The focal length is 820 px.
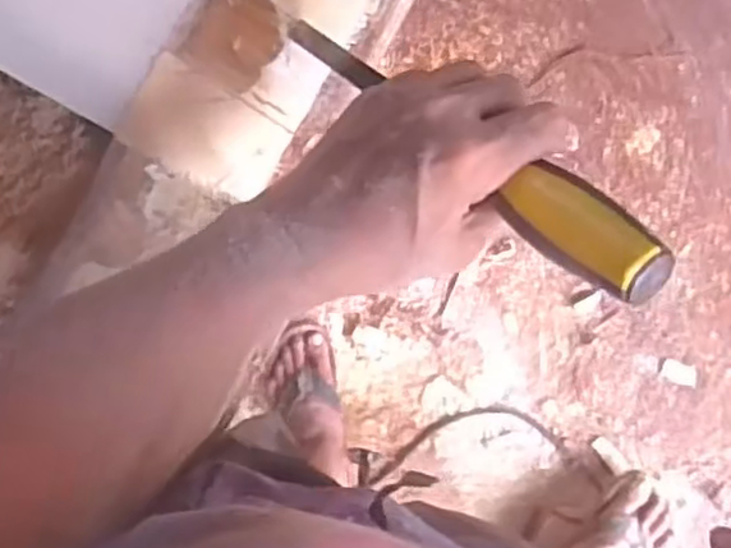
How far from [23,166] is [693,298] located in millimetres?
1094

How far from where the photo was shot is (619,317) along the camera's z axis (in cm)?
133.1

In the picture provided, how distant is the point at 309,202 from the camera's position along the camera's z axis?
33.6 cm

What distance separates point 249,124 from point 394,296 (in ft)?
2.792

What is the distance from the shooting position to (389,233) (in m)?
0.342

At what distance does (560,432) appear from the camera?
1341 mm

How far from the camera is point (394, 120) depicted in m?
0.336

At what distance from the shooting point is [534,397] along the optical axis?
1.339 m

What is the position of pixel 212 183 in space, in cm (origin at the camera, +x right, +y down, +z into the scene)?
(-8.8, -5.3, 46.0)

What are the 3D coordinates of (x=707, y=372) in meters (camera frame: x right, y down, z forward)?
(0.506, 0.138, 1.340)

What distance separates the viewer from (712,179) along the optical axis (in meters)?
1.346

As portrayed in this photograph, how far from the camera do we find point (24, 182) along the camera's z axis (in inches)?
19.95

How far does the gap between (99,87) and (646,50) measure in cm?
113.1

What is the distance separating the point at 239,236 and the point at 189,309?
0.035 meters

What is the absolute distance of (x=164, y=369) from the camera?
325 millimetres

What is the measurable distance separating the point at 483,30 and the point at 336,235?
42.86 inches

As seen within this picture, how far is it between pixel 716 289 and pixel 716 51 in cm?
37.6

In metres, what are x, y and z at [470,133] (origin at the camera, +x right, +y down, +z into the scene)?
(0.041, -0.057, 0.331)
